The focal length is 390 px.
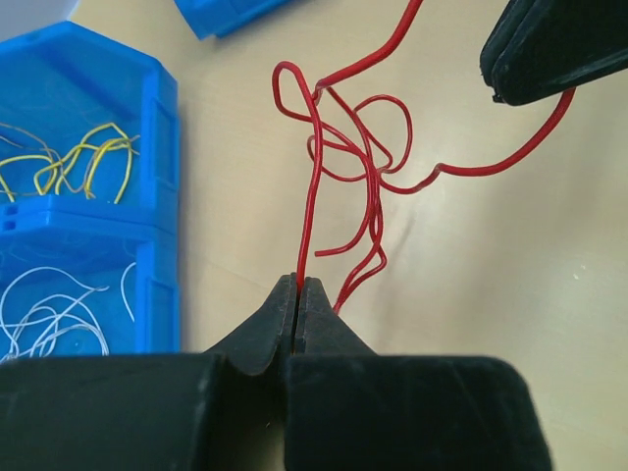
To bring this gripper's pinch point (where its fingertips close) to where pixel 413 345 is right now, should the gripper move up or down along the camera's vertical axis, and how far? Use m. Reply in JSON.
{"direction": "down", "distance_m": 0.059}

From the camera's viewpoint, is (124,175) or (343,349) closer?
(343,349)

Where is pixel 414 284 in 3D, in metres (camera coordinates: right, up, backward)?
(0.073, -0.032, -0.286)

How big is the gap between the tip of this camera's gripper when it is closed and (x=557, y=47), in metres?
0.106

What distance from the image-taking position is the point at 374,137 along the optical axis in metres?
0.322

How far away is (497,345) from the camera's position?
0.864 feet

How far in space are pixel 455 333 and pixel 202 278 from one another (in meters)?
0.207

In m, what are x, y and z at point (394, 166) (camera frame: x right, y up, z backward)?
(0.064, 0.061, -0.312)

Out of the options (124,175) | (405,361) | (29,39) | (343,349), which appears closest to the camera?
(405,361)

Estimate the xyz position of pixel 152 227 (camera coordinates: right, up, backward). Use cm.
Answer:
(-12.3, 1.0, -28.8)

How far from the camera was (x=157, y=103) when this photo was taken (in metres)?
0.320

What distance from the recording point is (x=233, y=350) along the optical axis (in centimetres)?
7.8

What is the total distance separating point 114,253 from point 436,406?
0.322 meters

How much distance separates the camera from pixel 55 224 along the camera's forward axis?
241 millimetres

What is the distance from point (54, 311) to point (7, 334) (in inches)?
1.93

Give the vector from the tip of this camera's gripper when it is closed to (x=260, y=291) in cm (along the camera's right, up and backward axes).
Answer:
(-4.0, -2.5, -16.3)

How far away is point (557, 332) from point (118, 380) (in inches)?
11.47

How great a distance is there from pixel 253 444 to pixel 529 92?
0.101m

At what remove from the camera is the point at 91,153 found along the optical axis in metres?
0.384

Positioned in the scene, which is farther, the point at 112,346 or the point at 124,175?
the point at 124,175

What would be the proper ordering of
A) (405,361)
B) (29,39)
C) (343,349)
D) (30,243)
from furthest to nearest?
1. (29,39)
2. (30,243)
3. (343,349)
4. (405,361)

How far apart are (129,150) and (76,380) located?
1.264 ft

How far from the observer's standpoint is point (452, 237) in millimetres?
288

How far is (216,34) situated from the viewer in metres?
0.381

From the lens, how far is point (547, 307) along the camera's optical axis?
0.262 metres

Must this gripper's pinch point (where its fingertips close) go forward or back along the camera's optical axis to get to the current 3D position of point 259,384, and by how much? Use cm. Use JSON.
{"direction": "back", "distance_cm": 10.3}
